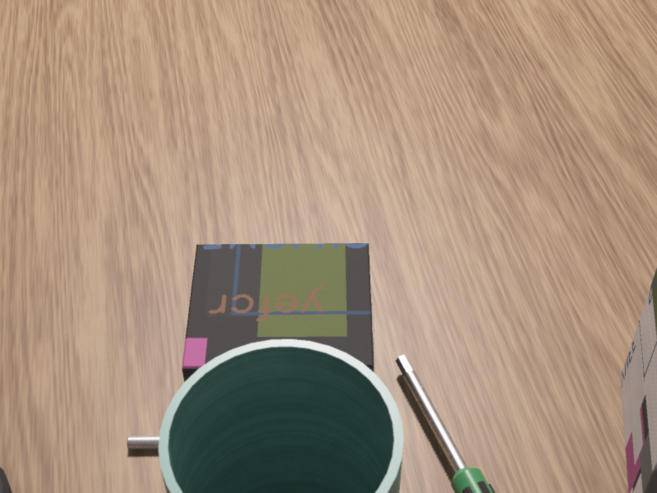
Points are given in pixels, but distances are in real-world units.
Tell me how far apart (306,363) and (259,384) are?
2.0 centimetres

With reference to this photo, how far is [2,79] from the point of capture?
632mm

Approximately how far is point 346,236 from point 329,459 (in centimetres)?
16.6

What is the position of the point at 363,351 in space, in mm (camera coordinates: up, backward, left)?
(-46, -449, -15)

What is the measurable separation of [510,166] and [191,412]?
0.290m

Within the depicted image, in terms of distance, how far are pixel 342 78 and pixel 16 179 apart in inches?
8.04

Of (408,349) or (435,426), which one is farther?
(408,349)

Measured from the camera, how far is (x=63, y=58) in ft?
2.121

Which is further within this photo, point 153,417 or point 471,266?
point 471,266

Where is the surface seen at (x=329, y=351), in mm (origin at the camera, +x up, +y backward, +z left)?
(-36, -347, 0)

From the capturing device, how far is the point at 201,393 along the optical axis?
345mm

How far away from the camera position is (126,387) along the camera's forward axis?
0.470 meters

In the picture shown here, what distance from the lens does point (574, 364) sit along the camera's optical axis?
18.77 inches

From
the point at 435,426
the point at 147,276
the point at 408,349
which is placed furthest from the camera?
the point at 147,276

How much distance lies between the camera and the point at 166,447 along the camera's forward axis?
32.1 centimetres

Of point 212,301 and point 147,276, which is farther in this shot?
point 147,276

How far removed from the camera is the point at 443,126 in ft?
1.958

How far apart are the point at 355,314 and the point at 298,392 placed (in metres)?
0.101

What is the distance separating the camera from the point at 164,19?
676 millimetres

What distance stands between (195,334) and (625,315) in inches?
8.21

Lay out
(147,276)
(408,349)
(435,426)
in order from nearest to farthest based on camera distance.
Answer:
1. (435,426)
2. (408,349)
3. (147,276)

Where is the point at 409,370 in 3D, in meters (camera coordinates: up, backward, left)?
(-0.056, -0.463, -0.037)

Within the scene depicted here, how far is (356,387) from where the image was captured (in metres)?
0.350
